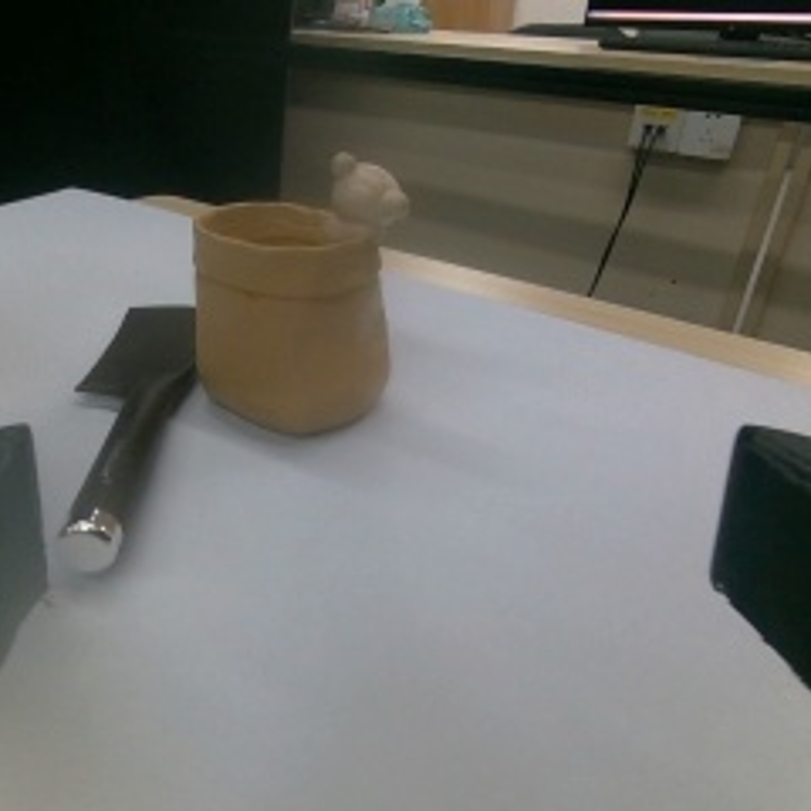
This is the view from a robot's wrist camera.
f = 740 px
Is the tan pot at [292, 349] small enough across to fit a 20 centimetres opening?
Yes.
